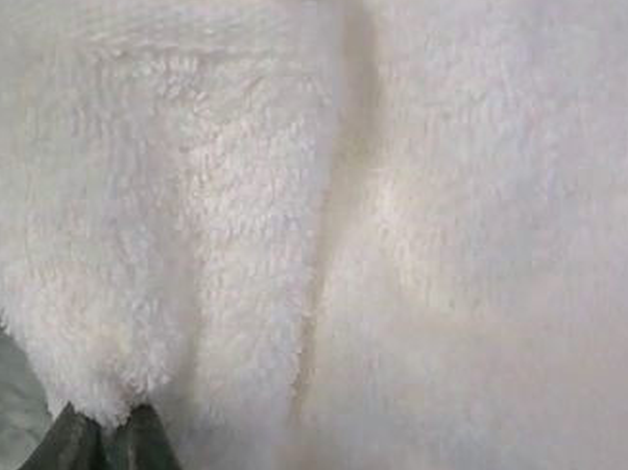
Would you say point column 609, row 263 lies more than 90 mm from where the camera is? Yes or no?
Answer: yes
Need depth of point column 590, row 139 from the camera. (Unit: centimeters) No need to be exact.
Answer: Around 14 cm.
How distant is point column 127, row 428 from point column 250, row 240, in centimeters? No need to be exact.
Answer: ~4 cm
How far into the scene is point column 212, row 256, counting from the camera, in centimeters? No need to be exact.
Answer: Roughly 13 cm.
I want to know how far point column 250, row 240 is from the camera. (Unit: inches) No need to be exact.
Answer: 5 in or so.
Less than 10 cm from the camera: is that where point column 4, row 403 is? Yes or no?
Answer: no
